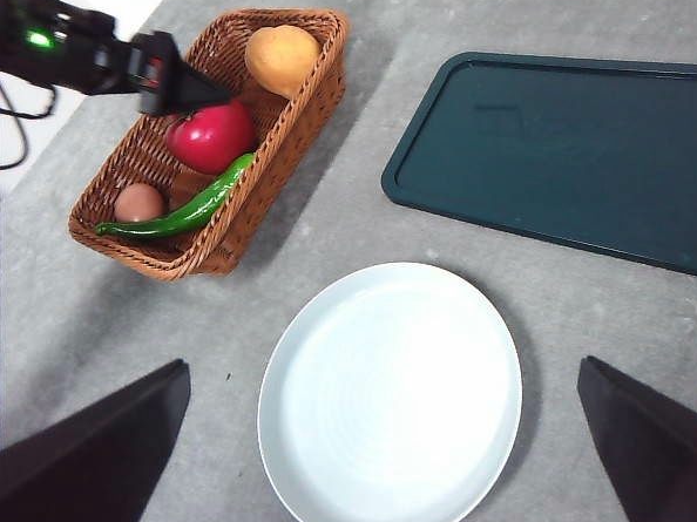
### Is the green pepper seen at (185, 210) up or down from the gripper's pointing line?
It's down in the gripper's frame.

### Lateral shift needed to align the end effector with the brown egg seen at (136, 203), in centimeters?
My estimate is 23.2 centimeters to the left.

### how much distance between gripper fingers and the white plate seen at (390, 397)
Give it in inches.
approx 9.6 inches

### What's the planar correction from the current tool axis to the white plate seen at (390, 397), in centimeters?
The gripper should go 0.4 centimeters to the right and 15.0 centimeters down.

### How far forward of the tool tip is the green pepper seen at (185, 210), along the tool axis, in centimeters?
About 34.7 centimeters along the axis.

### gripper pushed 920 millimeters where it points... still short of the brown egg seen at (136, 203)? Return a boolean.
False

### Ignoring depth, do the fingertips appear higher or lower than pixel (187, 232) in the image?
The fingertips are lower in the image.

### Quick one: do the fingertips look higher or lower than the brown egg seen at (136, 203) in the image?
The fingertips are lower in the image.

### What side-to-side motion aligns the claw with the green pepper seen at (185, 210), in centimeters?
Should be 17.6 centimeters to the left.

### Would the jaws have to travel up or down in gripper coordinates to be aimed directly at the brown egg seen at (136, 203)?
In the end effector's frame, pointing straight at the brown egg seen at (136, 203) requires the gripper to move down.

